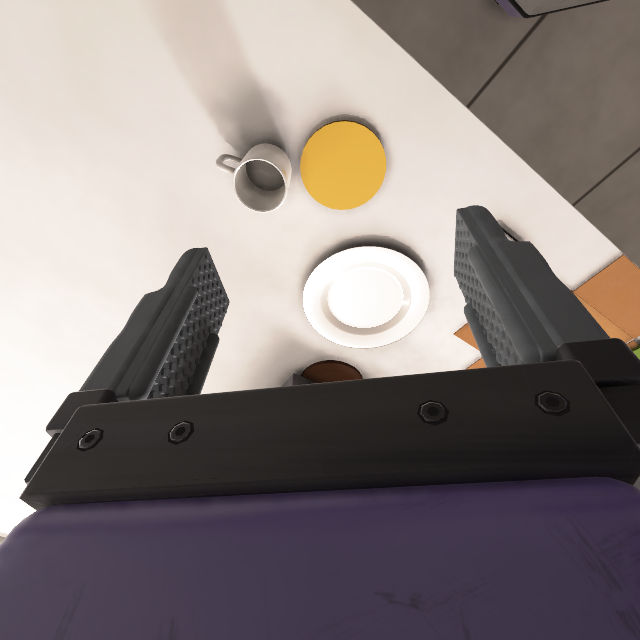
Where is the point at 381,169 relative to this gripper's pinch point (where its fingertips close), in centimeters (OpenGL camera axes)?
(10.4, 24.1, -51.6)

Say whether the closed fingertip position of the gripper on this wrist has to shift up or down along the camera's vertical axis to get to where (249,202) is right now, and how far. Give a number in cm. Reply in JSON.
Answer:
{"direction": "up", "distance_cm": 17.6}

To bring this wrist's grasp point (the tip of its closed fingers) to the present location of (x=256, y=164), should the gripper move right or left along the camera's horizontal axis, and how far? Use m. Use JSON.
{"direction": "left", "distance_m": 0.118}

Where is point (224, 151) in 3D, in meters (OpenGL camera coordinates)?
(-0.168, 0.297, -0.669)

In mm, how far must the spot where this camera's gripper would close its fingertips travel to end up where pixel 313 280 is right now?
664

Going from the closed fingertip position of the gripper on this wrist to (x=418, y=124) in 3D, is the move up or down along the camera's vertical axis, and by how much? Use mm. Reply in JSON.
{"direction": "up", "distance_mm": 300}

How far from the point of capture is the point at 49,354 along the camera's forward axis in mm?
1018

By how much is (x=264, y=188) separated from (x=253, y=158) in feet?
0.378

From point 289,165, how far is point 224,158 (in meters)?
0.109

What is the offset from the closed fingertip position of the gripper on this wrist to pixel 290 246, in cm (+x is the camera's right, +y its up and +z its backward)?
(-6.6, 12.8, -63.1)

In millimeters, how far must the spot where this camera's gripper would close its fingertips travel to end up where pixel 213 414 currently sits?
96

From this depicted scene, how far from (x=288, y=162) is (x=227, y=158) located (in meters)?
0.103

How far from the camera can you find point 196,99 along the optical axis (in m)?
0.619

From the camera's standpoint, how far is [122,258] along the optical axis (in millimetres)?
817

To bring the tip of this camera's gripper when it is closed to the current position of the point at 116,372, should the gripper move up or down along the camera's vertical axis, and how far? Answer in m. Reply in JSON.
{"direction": "down", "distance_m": 0.038}

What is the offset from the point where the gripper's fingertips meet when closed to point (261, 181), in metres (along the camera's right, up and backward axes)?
(-0.112, 0.229, -0.542)

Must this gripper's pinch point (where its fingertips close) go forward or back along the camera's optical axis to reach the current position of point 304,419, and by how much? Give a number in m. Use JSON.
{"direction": "back", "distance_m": 0.088}

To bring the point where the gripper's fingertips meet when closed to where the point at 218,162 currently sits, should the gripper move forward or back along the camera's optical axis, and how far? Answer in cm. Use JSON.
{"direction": "forward", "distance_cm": 45.9}

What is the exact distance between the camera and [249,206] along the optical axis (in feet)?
2.093

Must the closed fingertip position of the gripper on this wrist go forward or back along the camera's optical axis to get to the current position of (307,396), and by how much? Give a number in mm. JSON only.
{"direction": "back", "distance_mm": 84}
